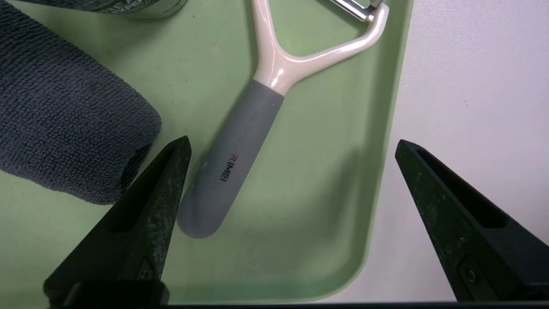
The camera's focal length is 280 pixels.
[request] I need the width of the peeler handle at x=214, y=188.
[reply] 0.8 in.
[request] If you measured the peeler handle at x=214, y=188 with a tape, what would you get along its longest side?
[reply] 3.2 in.
[request] Give the depth of the peeler handle at x=214, y=188 relative to the camera.
[reply] 5.1 in.
[request] Checking: how far is the dark grey cloth at x=80, y=122 from my camera right now?
[reply] 4.0 in.
[request] Could you tell me how far apart the dark grey cloth at x=80, y=122 and the peeler handle at x=214, y=188 really are?
[reply] 2.3 in.
